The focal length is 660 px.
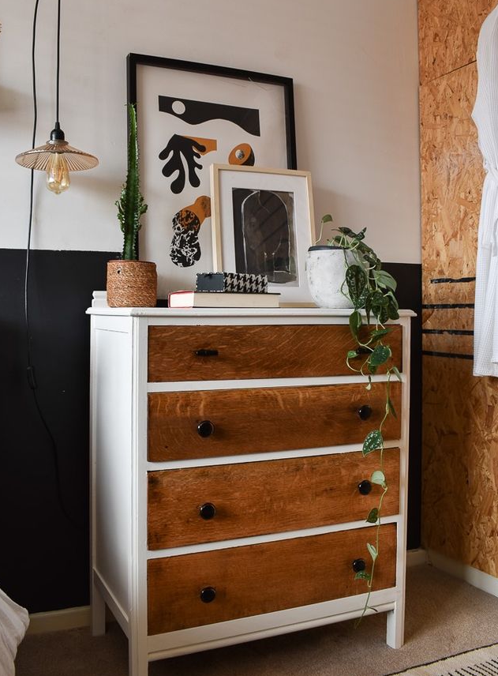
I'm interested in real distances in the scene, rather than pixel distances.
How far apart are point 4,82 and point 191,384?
1103mm

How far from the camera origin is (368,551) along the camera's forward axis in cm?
192

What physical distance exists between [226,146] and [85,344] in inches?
32.5

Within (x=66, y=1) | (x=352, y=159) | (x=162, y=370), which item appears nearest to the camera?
(x=162, y=370)

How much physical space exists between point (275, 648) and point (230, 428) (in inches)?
29.8

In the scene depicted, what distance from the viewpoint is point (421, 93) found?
2.63 metres

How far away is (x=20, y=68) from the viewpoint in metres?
2.00

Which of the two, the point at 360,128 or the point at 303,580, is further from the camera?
the point at 360,128

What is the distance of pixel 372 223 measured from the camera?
100 inches

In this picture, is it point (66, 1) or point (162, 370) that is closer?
point (162, 370)

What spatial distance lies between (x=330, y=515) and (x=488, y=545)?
0.86m

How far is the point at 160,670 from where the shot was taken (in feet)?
6.07

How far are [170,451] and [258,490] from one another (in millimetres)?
276

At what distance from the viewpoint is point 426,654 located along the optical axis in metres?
1.95

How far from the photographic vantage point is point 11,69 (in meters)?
1.99

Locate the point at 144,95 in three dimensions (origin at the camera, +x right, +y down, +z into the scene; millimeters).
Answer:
(-338, -783, 2150)

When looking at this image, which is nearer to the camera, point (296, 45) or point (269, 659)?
point (269, 659)

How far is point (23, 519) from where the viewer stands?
2028mm

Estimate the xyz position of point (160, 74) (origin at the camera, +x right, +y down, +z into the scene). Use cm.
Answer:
(-29, -86, 218)

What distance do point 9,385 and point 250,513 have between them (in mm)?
843

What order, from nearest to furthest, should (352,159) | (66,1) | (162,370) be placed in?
(162,370) < (66,1) < (352,159)

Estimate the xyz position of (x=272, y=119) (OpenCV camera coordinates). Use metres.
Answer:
(0.08, -0.77, 2.34)

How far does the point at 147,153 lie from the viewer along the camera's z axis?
2157mm
